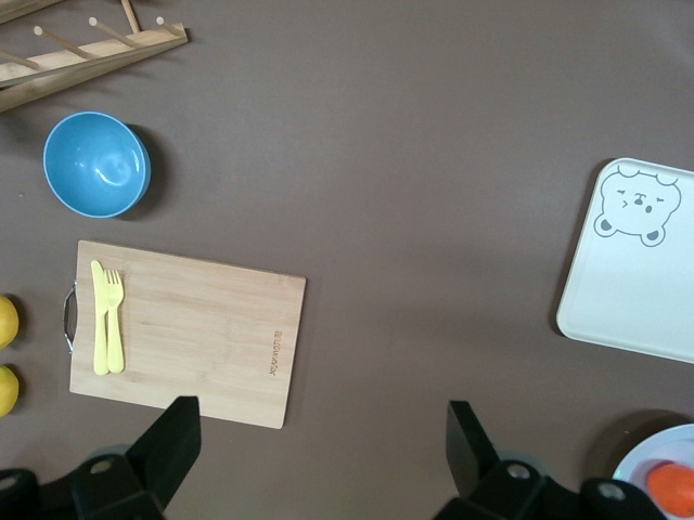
Input: What distance is the orange located at (675, 485) from the camera at?
A) 3123 millimetres
B) 1823 millimetres
C) 1064 millimetres
D) 621 millimetres
Output: D
Input: what depth is the point at (127, 300) at
A) 611 millimetres
B) 901 millimetres
Output: A
Input: Report the depth value at the point at (414, 440).
A) 307 millimetres
B) 144 millimetres
C) 1394 millimetres
D) 655 millimetres
Output: D
